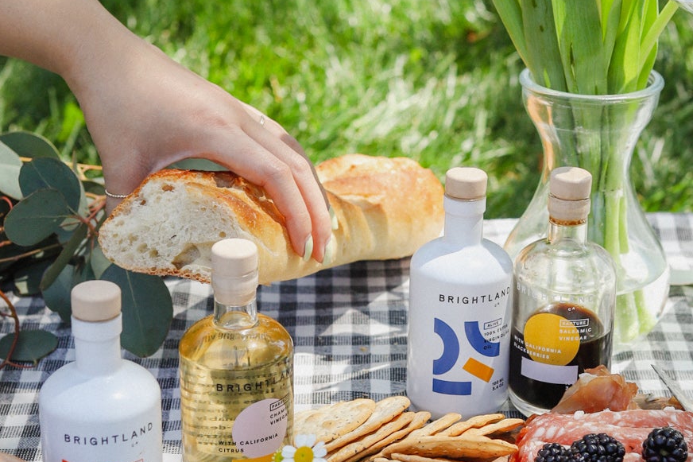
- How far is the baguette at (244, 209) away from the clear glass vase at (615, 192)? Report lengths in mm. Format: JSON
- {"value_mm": 231}
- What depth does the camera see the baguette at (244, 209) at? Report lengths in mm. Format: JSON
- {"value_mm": 1171}
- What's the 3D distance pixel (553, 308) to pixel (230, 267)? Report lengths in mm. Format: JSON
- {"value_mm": 219}
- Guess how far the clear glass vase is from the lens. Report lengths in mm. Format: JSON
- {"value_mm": 1218}
